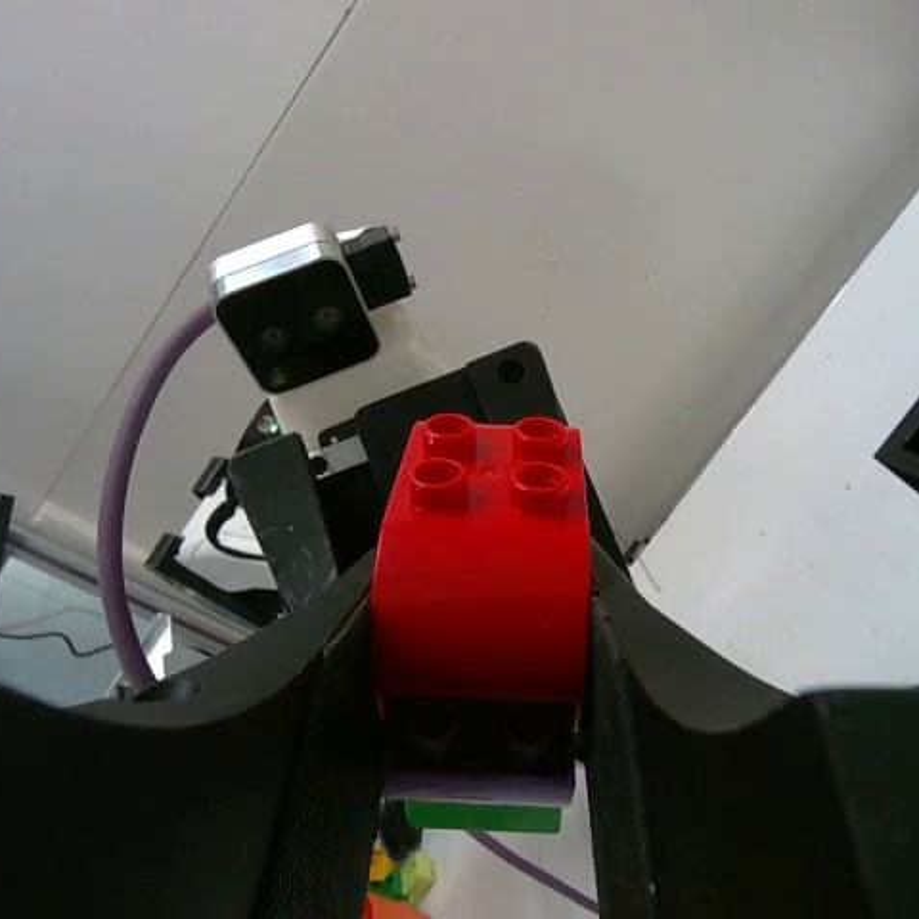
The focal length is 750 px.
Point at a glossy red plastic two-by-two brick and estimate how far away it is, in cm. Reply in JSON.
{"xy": [481, 575], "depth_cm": 11.0}
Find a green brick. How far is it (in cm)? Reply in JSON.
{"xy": [431, 814], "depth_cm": 12.3}
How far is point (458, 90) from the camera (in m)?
0.718
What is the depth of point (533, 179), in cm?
76.0
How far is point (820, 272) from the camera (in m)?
0.848
